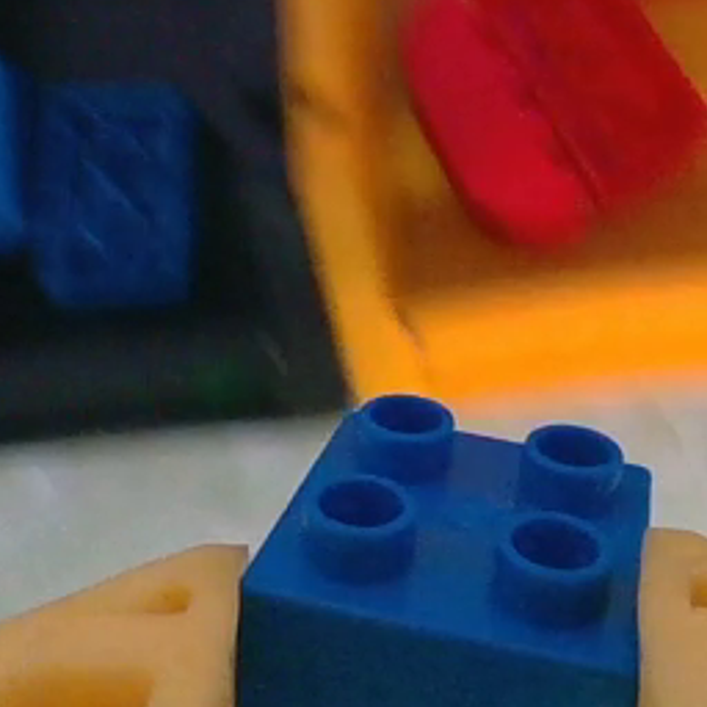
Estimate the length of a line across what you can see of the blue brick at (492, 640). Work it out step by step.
Real size ≈ 2.7 cm
Endpoints: (242, 623), (636, 650)
Size in the image = √((636 − 242)² + (650 − 623)²) = 395 px
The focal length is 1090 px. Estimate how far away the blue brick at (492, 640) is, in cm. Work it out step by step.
Distance from the camera = focal length × real size ÷ size in the image = 1090 × 2.7 ÷ 395 = 7.5 cm
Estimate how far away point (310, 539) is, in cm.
8.1
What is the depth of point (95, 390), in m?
0.23
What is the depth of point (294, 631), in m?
0.08
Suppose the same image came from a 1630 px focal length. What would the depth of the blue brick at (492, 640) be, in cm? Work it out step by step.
Distance from the camera = focal length × real size ÷ size in the image = 1630 × 2.7 ÷ 395 = 11.1 cm
